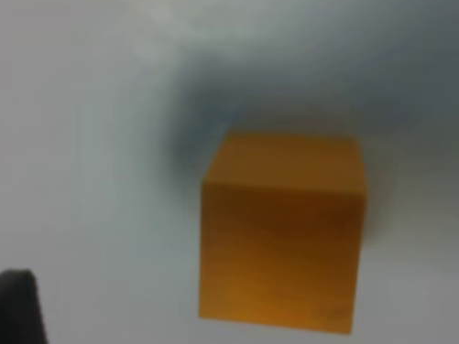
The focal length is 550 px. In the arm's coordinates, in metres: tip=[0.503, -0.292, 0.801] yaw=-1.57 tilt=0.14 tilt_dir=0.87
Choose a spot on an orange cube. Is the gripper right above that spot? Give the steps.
Orange cube: pixel (283, 231)
Going straight down, the gripper lands at: (271, 250)
Error right in the image ≈ 0.003 m
Error up in the image ≈ 0.005 m
Image right, in the arm's axes = (cos(yaw), sin(yaw)) = (cos(-1.57), sin(-1.57)) = (0.001, -1.000)
Image up, in the arm's axes = (-sin(yaw), cos(yaw)) = (1.000, 0.001)
Move = error right · image right + error up · image up = 0.003 · (0.001, -1.000) + 0.005 · (1.000, 0.001) = (0.005, -0.003) m
Goal = tip + move = (0.503, -0.292) + (0.005, -0.003) = (0.508, -0.295) m
Distance to move = √(0.005² + (-0.003)²) = 0.006 m
Lined up (within 0.02 m)? 0.006 < 0.02, so yes
